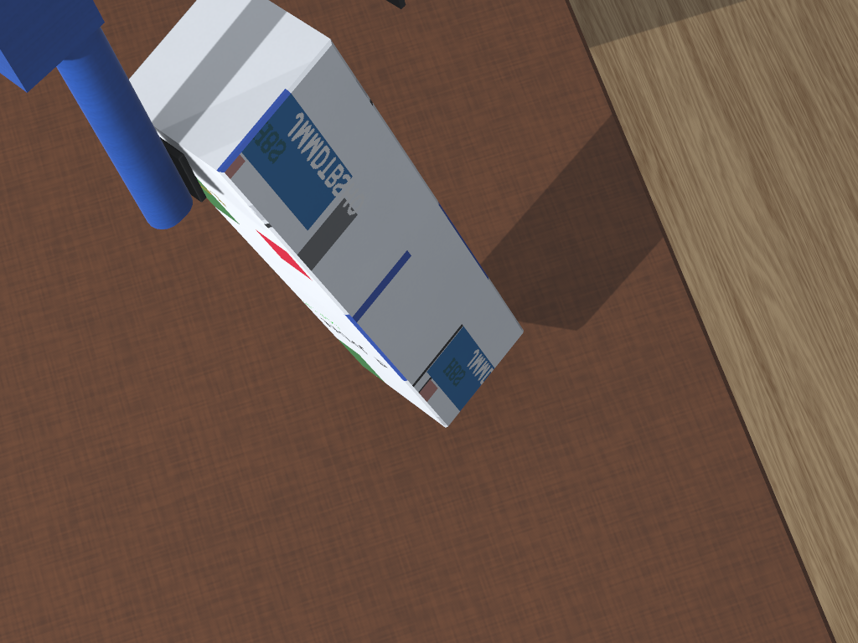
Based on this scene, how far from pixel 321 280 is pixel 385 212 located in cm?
2.6

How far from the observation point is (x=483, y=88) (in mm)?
637

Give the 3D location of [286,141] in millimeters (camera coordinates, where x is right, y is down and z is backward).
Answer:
(-34, -44, -416)

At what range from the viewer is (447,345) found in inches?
21.04

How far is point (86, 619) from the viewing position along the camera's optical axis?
0.572 m

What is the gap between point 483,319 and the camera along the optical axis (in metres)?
0.543

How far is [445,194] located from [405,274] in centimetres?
13.5

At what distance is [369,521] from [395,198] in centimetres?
15.4

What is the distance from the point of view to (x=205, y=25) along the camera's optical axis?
0.421 meters

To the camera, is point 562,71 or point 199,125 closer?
point 199,125

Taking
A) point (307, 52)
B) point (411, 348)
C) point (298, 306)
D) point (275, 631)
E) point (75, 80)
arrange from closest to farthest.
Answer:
point (75, 80) → point (307, 52) → point (411, 348) → point (275, 631) → point (298, 306)

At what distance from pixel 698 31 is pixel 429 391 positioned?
1.211 meters

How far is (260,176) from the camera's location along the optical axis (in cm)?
41.5

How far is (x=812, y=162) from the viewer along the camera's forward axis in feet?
5.372

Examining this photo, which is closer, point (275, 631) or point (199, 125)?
point (199, 125)

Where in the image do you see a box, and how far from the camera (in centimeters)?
(327, 197), 44.1 centimeters

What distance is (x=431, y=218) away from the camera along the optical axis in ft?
1.596

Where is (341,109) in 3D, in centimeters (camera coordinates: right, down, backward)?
(-2.2, -5.2, -42.6)
